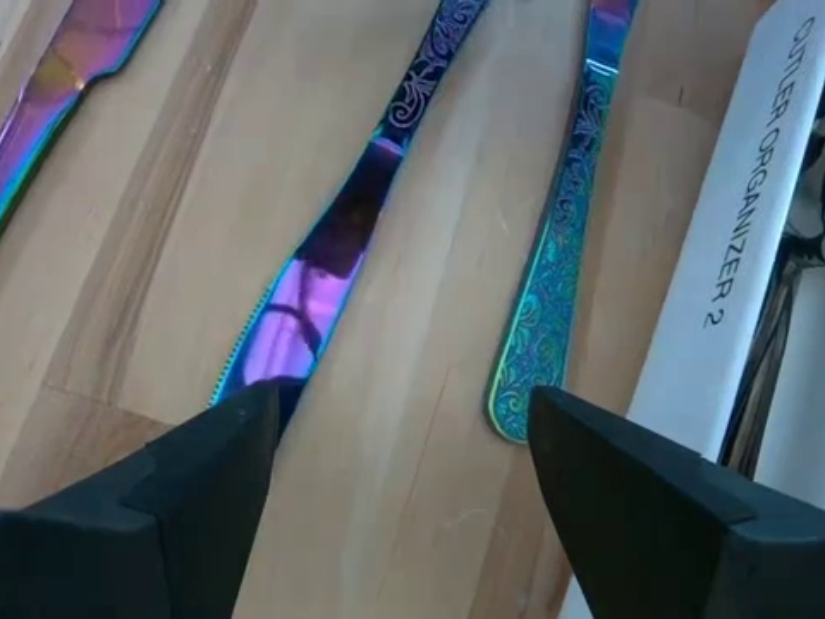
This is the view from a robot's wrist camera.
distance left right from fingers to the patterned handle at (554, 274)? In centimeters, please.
4.5 cm to the right.

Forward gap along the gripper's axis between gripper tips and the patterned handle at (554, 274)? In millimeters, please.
Around 53 mm.

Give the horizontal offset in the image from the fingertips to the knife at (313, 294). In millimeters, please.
21 mm to the left.

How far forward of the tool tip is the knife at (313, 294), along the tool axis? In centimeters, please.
Around 4.3 cm.

